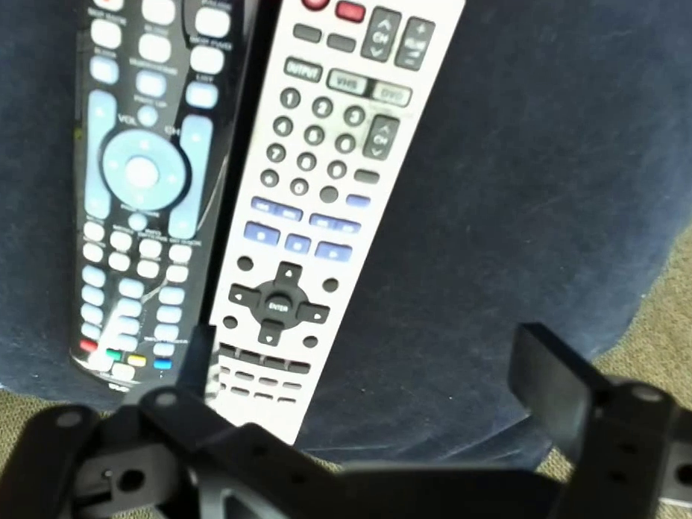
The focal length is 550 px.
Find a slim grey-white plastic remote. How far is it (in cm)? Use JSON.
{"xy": [315, 201], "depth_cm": 18.8}
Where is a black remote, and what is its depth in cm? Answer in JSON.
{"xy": [142, 172], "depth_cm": 16.7}
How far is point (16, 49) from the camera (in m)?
0.176
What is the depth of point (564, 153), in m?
0.202
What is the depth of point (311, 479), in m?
0.085
